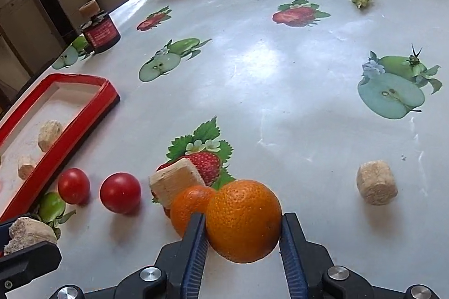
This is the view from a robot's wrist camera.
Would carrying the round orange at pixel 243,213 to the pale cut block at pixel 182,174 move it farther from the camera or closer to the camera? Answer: Farther.
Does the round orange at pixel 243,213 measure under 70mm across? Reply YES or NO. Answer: YES.
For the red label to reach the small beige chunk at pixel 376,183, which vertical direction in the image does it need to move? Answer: Down.
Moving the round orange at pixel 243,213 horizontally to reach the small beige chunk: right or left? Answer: Right.
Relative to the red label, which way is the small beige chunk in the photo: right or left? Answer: Right.
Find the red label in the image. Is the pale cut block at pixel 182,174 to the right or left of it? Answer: Right.
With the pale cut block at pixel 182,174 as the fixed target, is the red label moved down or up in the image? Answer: Down.
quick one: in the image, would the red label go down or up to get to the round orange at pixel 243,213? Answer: Down.
